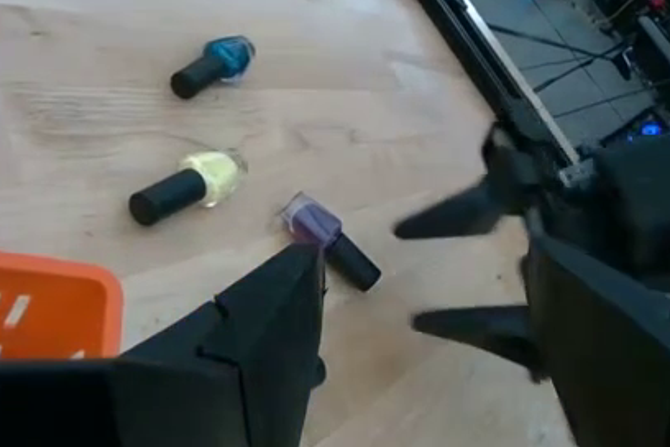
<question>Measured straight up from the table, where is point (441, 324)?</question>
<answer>4.6cm.</answer>
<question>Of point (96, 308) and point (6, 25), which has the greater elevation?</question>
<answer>Point (96, 308).</answer>
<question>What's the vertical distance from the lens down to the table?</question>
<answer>20.3cm.</answer>
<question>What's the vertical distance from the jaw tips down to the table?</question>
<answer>14.0cm.</answer>
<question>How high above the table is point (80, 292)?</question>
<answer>5.7cm.</answer>
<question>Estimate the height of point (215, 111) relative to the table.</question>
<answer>0.0cm.</answer>
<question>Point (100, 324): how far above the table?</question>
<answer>5.5cm.</answer>
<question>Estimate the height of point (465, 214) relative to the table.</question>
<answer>6.5cm.</answer>
